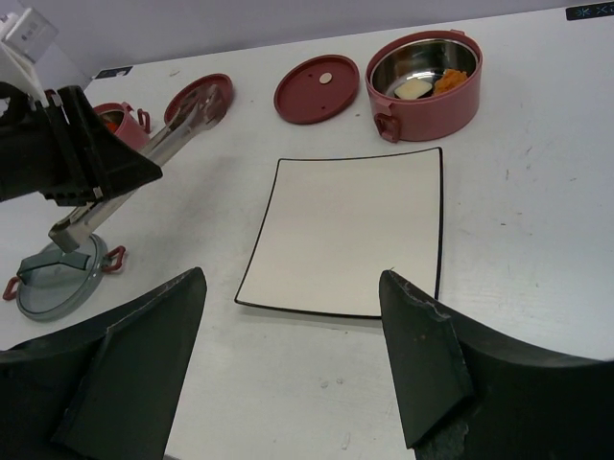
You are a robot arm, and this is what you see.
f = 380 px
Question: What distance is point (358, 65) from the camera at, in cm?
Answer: 62.3 cm

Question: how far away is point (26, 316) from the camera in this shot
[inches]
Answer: 21.2 in

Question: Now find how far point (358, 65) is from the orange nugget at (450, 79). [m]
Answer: 0.192 m

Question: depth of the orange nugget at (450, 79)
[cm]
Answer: 48.0 cm

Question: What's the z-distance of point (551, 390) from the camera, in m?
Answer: 0.048 m

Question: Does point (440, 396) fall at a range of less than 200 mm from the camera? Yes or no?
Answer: yes

